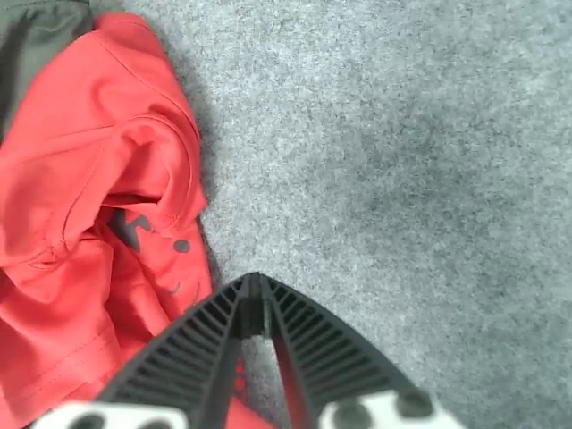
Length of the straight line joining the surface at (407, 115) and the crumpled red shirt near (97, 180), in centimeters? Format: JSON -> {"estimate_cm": 16.9}
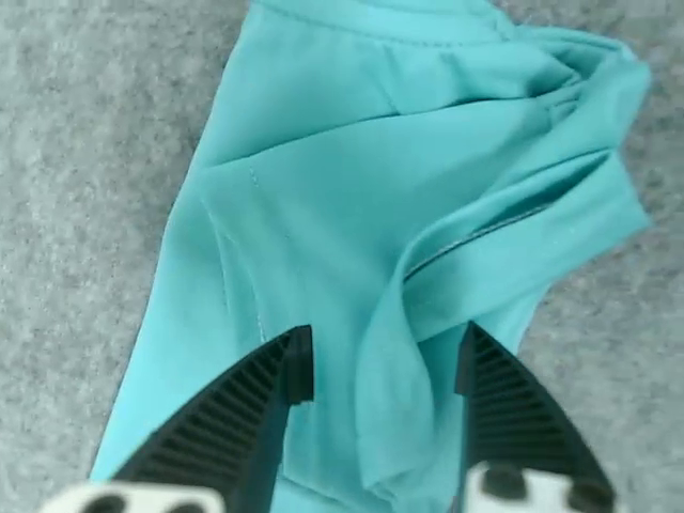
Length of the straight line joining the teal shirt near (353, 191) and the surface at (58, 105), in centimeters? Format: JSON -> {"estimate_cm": 11.8}
